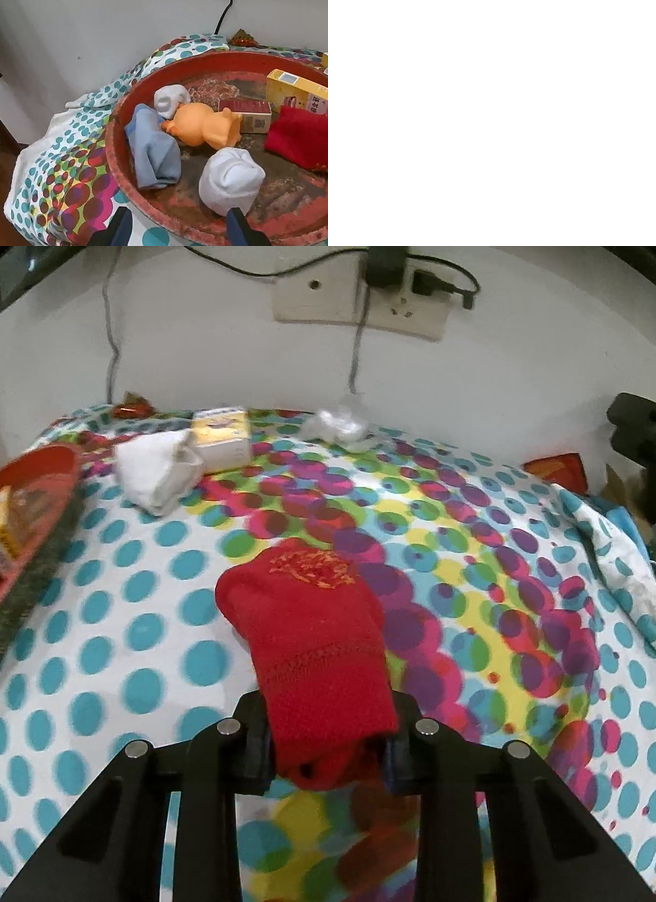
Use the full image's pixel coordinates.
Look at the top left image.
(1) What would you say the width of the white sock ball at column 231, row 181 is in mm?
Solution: Close to 49mm.
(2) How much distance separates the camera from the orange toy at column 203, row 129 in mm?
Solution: Approximately 216mm.
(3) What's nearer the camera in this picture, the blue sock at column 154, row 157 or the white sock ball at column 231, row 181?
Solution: It looks like the white sock ball is nearer.
